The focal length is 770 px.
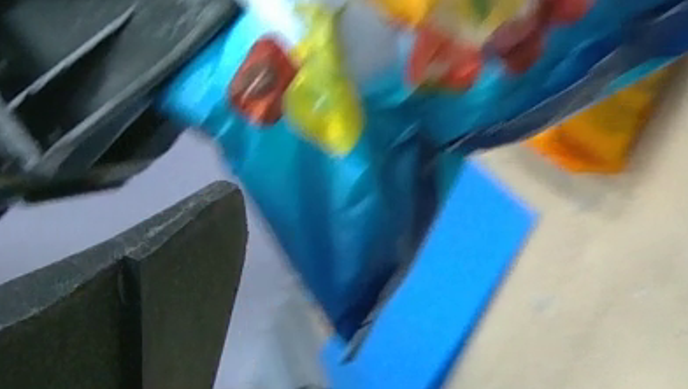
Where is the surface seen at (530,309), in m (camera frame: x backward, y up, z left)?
(-0.485, -0.074, -0.121)

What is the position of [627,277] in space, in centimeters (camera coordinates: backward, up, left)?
(-41.5, -4.8, -16.0)

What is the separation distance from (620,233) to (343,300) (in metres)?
0.246

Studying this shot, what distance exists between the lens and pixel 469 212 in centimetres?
58.9

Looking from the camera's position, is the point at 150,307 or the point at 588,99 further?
the point at 588,99

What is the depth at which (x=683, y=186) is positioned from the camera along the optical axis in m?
0.397

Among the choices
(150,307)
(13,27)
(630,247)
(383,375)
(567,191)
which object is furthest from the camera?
(383,375)

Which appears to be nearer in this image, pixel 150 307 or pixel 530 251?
pixel 150 307

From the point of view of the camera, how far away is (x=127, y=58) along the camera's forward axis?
0.257m

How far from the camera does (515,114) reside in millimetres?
232

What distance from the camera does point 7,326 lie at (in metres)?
0.086

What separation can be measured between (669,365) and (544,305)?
0.366 ft

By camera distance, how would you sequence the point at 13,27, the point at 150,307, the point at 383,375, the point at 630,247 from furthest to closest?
1. the point at 383,375
2. the point at 630,247
3. the point at 13,27
4. the point at 150,307

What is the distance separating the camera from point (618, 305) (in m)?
0.415

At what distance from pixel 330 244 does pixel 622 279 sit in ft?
0.792

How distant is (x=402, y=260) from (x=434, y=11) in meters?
0.079

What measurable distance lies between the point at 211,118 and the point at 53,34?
0.215 feet

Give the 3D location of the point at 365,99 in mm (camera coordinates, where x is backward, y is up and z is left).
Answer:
(-229, 29, -7)

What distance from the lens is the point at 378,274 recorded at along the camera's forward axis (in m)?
0.244

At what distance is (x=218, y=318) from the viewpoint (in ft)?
0.465

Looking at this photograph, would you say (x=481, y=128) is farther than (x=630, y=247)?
No

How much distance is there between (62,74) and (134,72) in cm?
2.3

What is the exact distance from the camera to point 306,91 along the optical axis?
0.762ft
